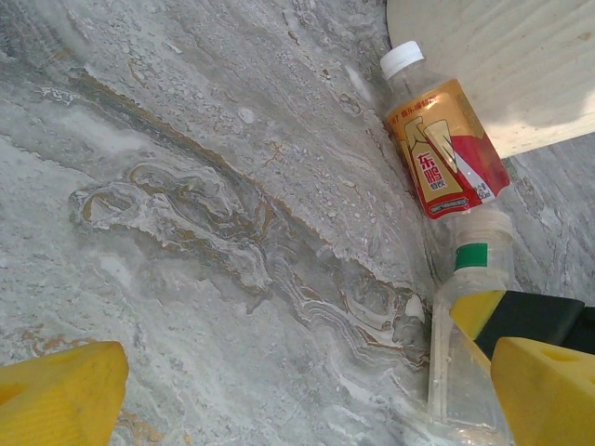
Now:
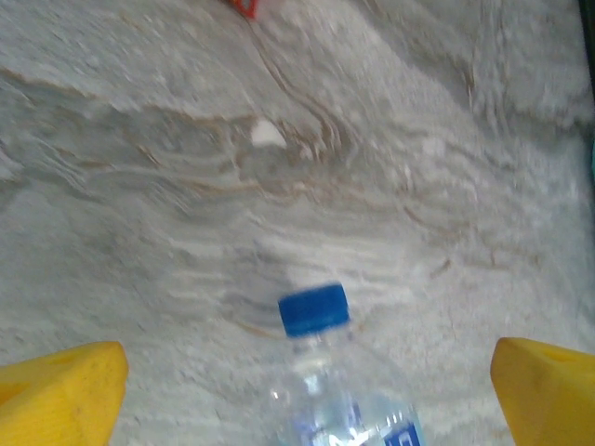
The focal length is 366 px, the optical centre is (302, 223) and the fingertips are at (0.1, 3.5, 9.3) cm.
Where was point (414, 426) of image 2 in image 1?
out of view
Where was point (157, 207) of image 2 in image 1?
[339, 344]
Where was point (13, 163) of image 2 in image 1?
[267, 276]
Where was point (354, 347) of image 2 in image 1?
out of view
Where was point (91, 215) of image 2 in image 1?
[299, 335]
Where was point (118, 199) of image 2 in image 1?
[318, 328]
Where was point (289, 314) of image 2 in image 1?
out of view
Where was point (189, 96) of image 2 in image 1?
[378, 260]
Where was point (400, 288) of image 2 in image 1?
out of view
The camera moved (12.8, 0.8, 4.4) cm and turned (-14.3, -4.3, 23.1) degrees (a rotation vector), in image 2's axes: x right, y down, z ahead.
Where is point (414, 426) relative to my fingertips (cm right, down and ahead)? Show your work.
Same point in image 1: out of view, so can't triangulate
Estimated depth ≈ 15.3 cm
Right of the camera = (x - centre x) · depth / focal length = (414 - 302) · 15.3 / 366 = 4.7 cm
Down from the camera = (y - centre y) · depth / focal length = (426 - 223) · 15.3 / 366 = 8.5 cm
Offset = (right, down, depth) - fingertips = (4.7, 8.5, 15.3) - (0.1, 3.5, 9.3) = (4.6, 5.0, 6.0) cm
Would the fingertips close on that exact spot? no
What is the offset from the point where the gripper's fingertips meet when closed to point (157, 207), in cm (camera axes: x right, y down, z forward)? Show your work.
Same point in image 1: (339, 344)
Lens distortion: small
With the camera's turn undone = (339, 344) rotated by (14.3, 4.3, -23.1) degrees = (390, 223)
Disparity in x = 390 - 157 = 233 px
Pixels from centre = 390 - 302 = 88 px
Depth = (focal length · move right - pixels from centre · move ahead) / disparity = (366 · 12.8 - 88 · 4.4) / 233 = (4684.8 - 387.2) / 233 = 4297.6 / 233 = 18.4 cm
Right of the camera = (x - centre x) · depth / focal length = (157 - 302) · 18.4 / 366 = -7.3 cm
Down from the camera = (y - centre y) · depth / focal length = (207 - 223) · 18.4 / 366 = -0.8 cm
Offset = (right, down, depth) - fingertips = (-7.3, -0.8, 18.4) - (0.1, 3.5, 9.3) = (-7.4, -4.3, 9.1) cm
Would the fingertips close on that exact spot? no
